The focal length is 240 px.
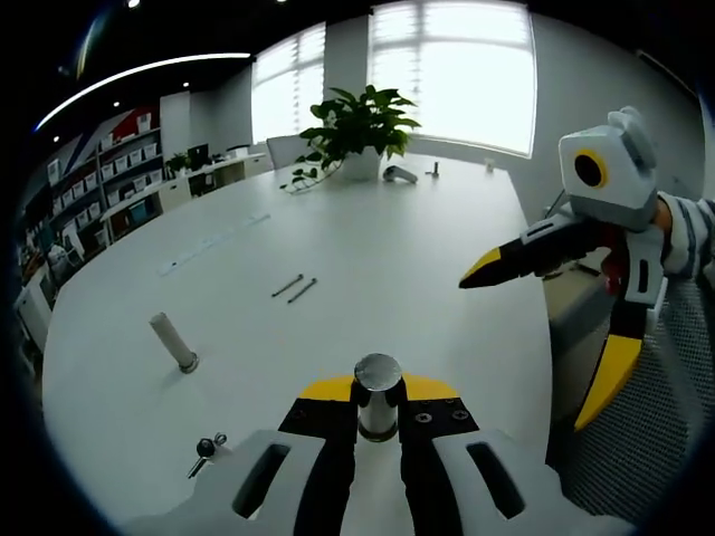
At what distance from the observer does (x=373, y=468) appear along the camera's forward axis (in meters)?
0.121

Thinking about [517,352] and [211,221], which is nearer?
[517,352]

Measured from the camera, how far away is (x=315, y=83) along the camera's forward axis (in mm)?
2294

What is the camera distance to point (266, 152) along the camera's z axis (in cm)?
324.8

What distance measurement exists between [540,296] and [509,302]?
0.197ft

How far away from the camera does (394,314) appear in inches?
9.89

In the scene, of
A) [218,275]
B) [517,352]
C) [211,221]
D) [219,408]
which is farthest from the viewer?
[211,221]

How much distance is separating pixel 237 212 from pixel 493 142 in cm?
219.4

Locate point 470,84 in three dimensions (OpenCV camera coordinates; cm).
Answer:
(91.7, -177.4, 154.1)

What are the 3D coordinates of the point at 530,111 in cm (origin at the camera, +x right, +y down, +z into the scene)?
(142.2, -147.2, 140.0)

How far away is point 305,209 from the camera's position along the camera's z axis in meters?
0.538

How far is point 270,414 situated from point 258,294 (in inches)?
6.45

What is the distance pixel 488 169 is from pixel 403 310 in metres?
1.469

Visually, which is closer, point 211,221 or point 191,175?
point 211,221

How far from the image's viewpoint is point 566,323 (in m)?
0.205

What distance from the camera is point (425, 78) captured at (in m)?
1.706

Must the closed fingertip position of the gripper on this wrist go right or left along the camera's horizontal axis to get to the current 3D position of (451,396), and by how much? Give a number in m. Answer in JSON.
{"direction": "right", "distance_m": 0.028}

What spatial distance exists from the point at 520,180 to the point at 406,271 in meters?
2.141

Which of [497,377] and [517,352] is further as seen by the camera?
[517,352]

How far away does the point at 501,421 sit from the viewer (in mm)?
143

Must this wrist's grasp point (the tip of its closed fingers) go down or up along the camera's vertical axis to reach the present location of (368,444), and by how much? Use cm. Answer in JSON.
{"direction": "down", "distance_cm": 6.4}

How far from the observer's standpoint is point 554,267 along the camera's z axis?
6.41 inches

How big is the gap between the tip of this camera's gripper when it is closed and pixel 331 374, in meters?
0.088

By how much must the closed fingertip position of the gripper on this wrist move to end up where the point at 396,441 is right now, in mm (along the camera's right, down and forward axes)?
(13, 63, 23)

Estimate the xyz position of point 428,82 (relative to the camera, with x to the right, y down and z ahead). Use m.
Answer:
(0.544, -1.882, 1.713)

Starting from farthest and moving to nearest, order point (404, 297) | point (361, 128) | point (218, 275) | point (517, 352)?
point (361, 128)
point (218, 275)
point (404, 297)
point (517, 352)

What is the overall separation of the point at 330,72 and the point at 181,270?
9.722ft
